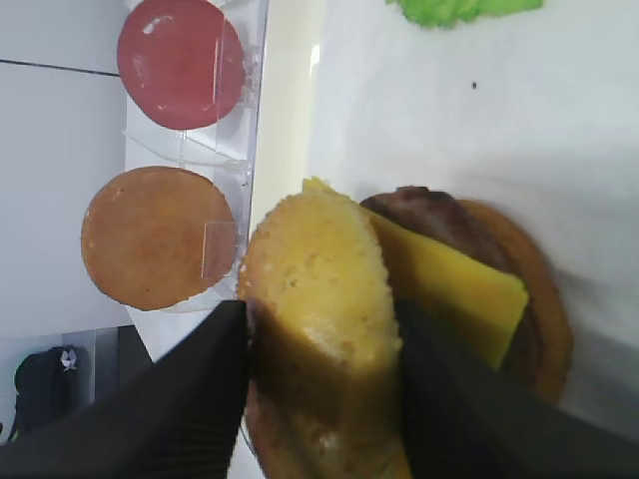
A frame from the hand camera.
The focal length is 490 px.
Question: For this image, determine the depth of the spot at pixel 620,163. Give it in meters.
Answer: Around 0.13 meters

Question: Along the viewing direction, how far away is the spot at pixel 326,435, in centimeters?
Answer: Around 10 centimeters

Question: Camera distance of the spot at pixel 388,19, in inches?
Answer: Around 8 inches

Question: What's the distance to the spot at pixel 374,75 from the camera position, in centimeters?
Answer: Around 21 centimeters

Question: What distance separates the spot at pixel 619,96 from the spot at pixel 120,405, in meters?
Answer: Around 0.13 meters

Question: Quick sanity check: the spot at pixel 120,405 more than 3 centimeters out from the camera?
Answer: Yep

